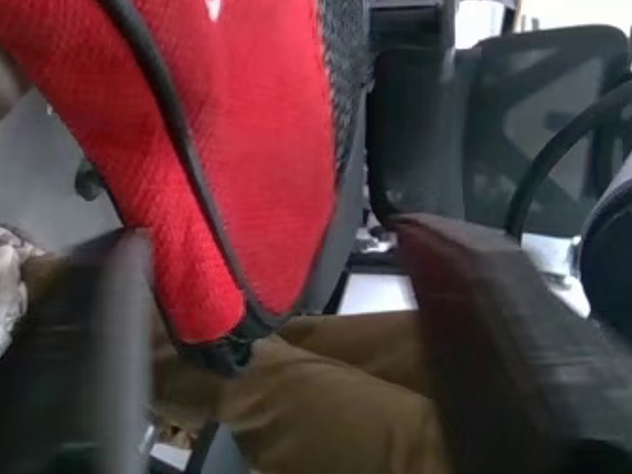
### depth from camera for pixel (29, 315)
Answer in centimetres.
About 8.4 centimetres from the camera.

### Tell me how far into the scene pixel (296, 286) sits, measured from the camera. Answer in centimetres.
17.8 centimetres, roughly.

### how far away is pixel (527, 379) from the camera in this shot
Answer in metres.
The camera is 0.073 metres from pixel (527, 379).

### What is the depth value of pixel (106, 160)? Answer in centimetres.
11.3 centimetres.

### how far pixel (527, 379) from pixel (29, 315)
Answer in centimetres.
roughly 5.4 centimetres

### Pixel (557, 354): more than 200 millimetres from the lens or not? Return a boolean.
False

